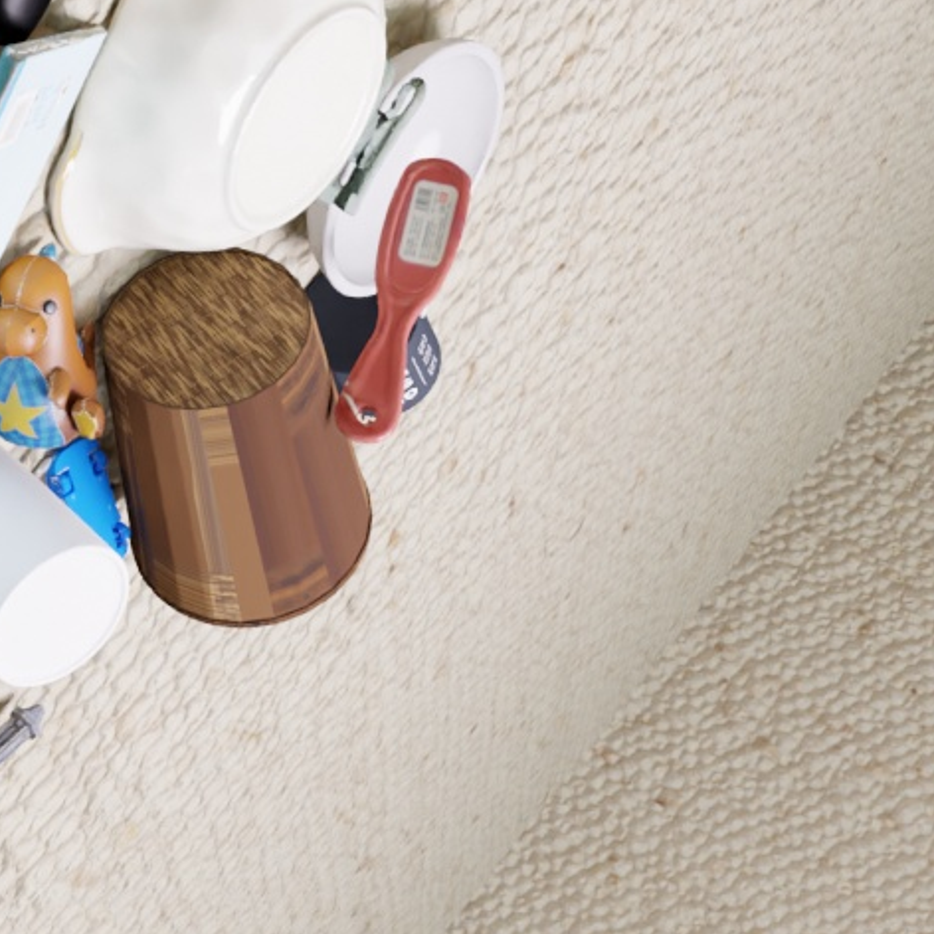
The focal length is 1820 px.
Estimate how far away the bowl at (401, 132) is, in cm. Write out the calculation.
Opposite edges: (480, 43), (343, 296)
Physical size: about 15.4 cm
Size in the image = sqrt((480 - 343)^2 + (296 - 43)^2) = 288 px
Distance from the camera = focal length * physical size / size in the image = 1820 * 15.4 / 288 = 97.3 cm
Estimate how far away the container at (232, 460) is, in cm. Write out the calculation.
Opposite edges: (187, 254), (273, 624)
Physical size: about 19.1 cm
Size in the image = sqrt((273 - 187)^2 + (624 - 254)^2) = 380 px
Distance from the camera = focal length * physical size / size in the image = 1820 * 19.1 / 380 = 91.5 cm
